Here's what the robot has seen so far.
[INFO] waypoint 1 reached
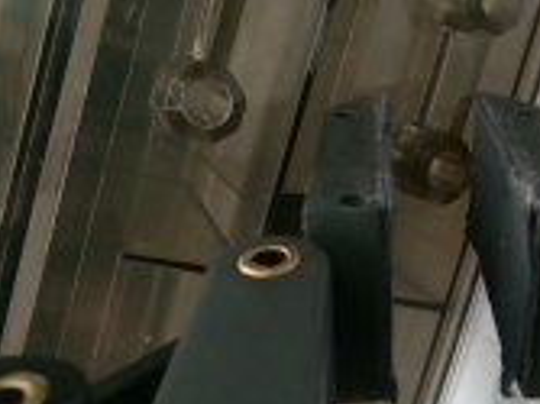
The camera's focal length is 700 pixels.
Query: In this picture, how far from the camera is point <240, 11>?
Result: 9.2 centimetres
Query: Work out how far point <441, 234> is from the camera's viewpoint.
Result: 10.6 centimetres
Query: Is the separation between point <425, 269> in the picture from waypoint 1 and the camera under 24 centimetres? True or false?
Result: True
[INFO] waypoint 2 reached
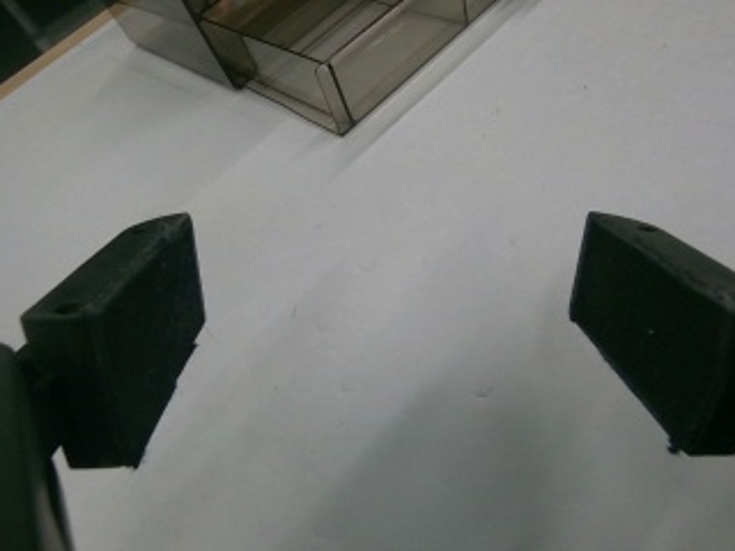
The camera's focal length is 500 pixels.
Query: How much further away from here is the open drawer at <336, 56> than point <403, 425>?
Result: 5.3 centimetres
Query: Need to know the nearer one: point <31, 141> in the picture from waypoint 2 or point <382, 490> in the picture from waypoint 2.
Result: Point <382, 490> in the picture from waypoint 2
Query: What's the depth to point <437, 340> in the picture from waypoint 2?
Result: 13.4 centimetres
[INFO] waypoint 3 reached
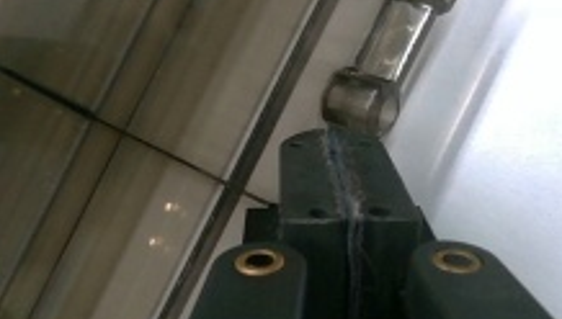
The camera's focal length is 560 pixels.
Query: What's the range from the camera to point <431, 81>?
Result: 11.1 centimetres
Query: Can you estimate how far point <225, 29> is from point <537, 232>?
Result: 7.2 centimetres
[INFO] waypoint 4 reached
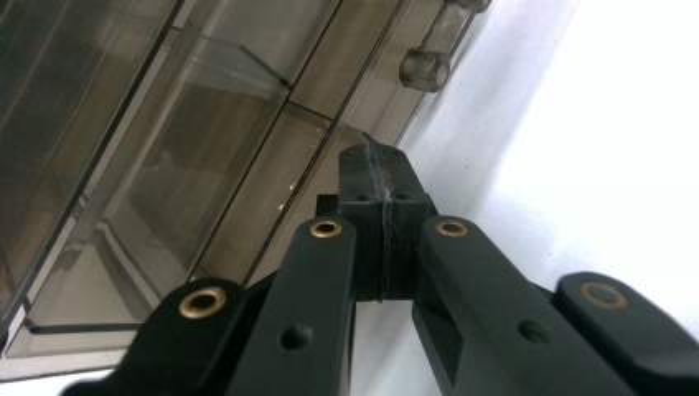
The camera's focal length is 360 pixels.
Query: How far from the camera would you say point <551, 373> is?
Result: 3.6 centimetres
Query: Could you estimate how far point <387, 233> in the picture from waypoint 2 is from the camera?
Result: 16.1 centimetres
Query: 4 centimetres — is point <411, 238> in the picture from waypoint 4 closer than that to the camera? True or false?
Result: False
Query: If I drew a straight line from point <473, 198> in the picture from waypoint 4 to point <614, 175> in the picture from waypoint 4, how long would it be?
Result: 3.2 centimetres
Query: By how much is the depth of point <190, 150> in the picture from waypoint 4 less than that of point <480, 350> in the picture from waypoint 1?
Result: 2.7 centimetres
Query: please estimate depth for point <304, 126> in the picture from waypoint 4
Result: 10.0 centimetres
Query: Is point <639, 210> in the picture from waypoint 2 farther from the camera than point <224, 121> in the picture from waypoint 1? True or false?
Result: True
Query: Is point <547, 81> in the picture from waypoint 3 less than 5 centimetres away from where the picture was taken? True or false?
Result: False
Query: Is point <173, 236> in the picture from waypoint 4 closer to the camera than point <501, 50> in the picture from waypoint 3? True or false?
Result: True
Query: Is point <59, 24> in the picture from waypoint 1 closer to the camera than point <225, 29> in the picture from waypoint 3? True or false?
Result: True
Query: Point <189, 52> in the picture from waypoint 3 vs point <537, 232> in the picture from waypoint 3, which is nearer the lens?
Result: Point <537, 232> in the picture from waypoint 3
